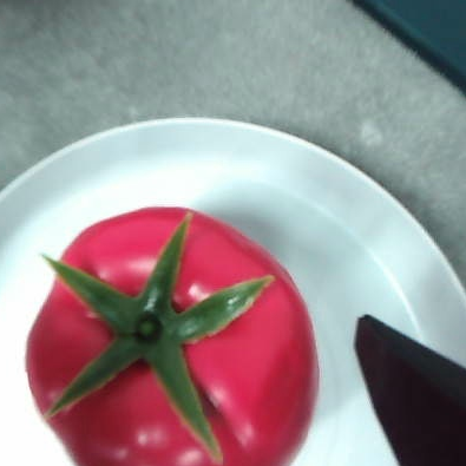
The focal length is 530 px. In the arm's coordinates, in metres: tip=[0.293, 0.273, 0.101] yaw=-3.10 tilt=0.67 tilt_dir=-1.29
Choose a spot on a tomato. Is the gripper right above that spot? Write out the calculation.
Tomato: at (175, 349)
Going straight down, the gripper lands at: (170, 333)
Offset right in the picture ~ 0.002 m
Offset up in the picture ~ -0.004 m
Picture right, in the arm's axes = (cos(yaw), sin(yaw)) = (cos(-3.10), sin(-3.10)) = (-0.999, -0.042)
Picture up, in the arm's axes = (-sin(yaw), cos(yaw)) = (0.042, -0.999)
Move = offset right * picture right + offset up * picture up = 0.002 * (-0.999, -0.042) + (-0.004) * (0.042, -0.999) = (-0.002, 0.004) m
Goal = tip + move = (0.293, 0.273) + (-0.002, 0.004) = (0.291, 0.277) m
Distance to move = sqrt((-0.002)**2 + 0.004**2) = 0.004 m
Lined up (within 0.02 m)? 0.004 < 0.02, so yes
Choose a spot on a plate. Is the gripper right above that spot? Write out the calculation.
Plate: at (371, 231)
Going straight down, the gripper lands at: (170, 333)
Offset right in the picture ~ 0.059 m
Offset up in the picture ~ 0.036 m
Picture right, in the arm's axes = (cos(yaw), sin(yaw)) = (cos(-3.10), sin(-3.10)) = (-0.999, -0.042)
Picture up, in the arm's axes = (-sin(yaw), cos(yaw)) = (0.042, -0.999)
Move = offset right * picture right + offset up * picture up = 0.059 * (-0.999, -0.042) + 0.036 * (0.042, -0.999) = (-0.057, -0.038) m
Goal = tip + move = (0.293, 0.273) + (-0.057, -0.038) = (0.236, 0.235) m
Distance to move = sqrt((-0.057)**2 + (-0.038)**2) = 0.069 m
Lined up (within 0.02 m)? 0.069 >= 0.02, so no
